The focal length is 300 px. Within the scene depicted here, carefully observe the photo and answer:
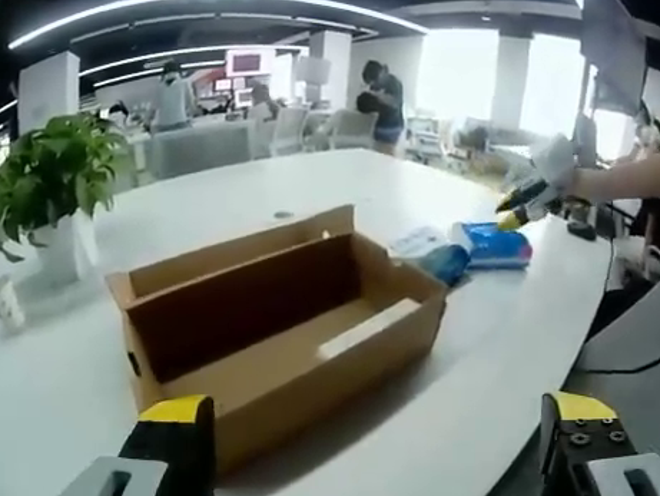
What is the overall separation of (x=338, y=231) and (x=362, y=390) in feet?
0.749

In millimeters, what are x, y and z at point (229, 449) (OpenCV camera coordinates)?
(-83, 149, 185)

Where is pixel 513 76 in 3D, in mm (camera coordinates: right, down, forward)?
(2892, -2949, 3777)

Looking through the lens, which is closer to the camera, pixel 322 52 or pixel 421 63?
pixel 421 63

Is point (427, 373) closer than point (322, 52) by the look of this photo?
Yes

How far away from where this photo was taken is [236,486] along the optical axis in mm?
186

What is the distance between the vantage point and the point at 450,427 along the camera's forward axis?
0.764 feet

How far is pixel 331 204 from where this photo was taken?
2.368 ft

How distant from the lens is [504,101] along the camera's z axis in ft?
13.256

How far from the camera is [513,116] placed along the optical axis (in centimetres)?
400.6

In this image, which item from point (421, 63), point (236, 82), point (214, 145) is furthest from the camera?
point (421, 63)

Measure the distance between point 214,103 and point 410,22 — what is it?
3947mm

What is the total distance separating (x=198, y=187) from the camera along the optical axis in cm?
88.3

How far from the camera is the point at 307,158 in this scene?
3.898ft

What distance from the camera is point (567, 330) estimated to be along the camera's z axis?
331 mm

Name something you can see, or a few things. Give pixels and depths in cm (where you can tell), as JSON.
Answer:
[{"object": "potted plant", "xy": [45, 195]}, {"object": "box", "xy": [279, 323], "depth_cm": 36.3}]

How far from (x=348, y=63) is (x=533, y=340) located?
22.390ft

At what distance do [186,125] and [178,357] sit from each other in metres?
2.790
